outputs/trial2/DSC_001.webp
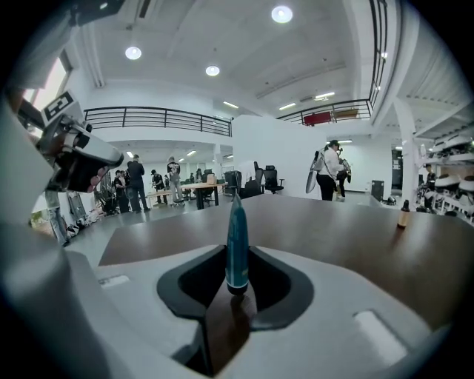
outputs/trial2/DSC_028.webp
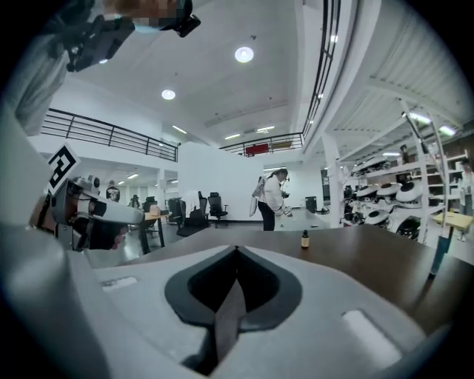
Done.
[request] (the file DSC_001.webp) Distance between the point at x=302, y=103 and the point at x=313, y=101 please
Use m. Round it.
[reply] Straight line: 0.7 metres.
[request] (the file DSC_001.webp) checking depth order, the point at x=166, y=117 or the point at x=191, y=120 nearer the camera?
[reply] Closer: the point at x=166, y=117
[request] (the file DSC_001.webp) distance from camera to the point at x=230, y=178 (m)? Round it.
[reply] About 4.5 metres.
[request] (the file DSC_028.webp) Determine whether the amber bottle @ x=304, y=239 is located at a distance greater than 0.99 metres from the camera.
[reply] no
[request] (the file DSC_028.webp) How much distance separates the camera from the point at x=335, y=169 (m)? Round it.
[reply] Looks like 2.0 metres.
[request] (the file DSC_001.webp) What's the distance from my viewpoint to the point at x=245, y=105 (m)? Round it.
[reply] About 5.7 metres from the camera.
